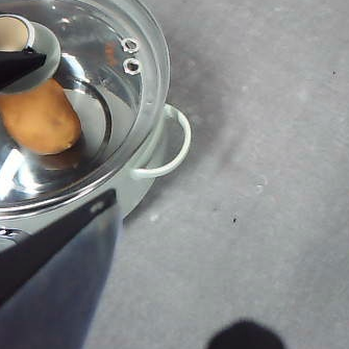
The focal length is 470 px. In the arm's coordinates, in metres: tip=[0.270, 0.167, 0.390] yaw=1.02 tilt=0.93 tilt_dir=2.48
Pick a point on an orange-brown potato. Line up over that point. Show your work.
Orange-brown potato: pixel (39, 120)
Going straight down, the gripper lands at: (174, 339)
Gap right in the image ≈ -0.139 m
Gap up in the image ≈ 0.163 m
Image right, in the arm's axes = (cos(yaw), sin(yaw)) = (cos(1.02), sin(1.02)) = (0.523, 0.852)
Image up, in the arm's axes = (-sin(yaw), cos(yaw)) = (-0.852, 0.523)
Move = gap right * image right + gap up * image up = -0.139 * (0.523, 0.852) + 0.163 * (-0.852, 0.523) = (-0.212, -0.033) m
Goal = tip + move = (0.270, 0.167) + (-0.212, -0.033) = (0.058, 0.134) m
Length of the move = sqrt((-0.212)^2 + (-0.033)^2) = 0.215 m
Lined up to begin with (within 0.02 m)? 0.215 >= 0.02, so no
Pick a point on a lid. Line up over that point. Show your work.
Lid: pixel (85, 18)
Going straight down, the gripper lands at: (174, 339)
Gap right in the image ≈ -0.113 m
Gap up in the image ≈ 0.262 m
Image right, in the arm's axes = (cos(yaw), sin(yaw)) = (cos(1.02), sin(1.02)) = (0.523, 0.852)
Image up, in the arm's axes = (-sin(yaw), cos(yaw)) = (-0.852, 0.523)
Move = gap right * image right + gap up * image up = -0.113 * (0.523, 0.852) + 0.262 * (-0.852, 0.523) = (-0.282, 0.041) m
Goal = tip + move = (0.270, 0.167) + (-0.282, 0.041) = (-0.012, 0.208) m
Length of the move = sqrt((-0.282)^2 + 0.041^2) = 0.285 m
Lined up to begin with (within 0.02 m)? 0.285 >= 0.02, so no
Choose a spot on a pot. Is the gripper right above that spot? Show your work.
Pot: pixel (132, 182)
Going straight down, the gripper lands at: (174, 339)
Gap right in the image ≈ -0.051 m
Gap up in the image ≈ 0.114 m
Image right, in the arm's axes = (cos(yaw), sin(yaw)) = (cos(1.02), sin(1.02)) = (0.523, 0.852)
Image up, in the arm's axes = (-sin(yaw), cos(yaw)) = (-0.852, 0.523)
Move = gap right * image right + gap up * image up = -0.051 * (0.523, 0.852) + 0.114 * (-0.852, 0.523) = (-0.124, 0.016) m
Goal = tip + move = (0.270, 0.167) + (-0.124, 0.016) = (0.146, 0.183) m
Length of the move = sqrt((-0.124)^2 + 0.016^2) = 0.125 m
Lined up (within 0.02 m)? 0.125 >= 0.02, so no
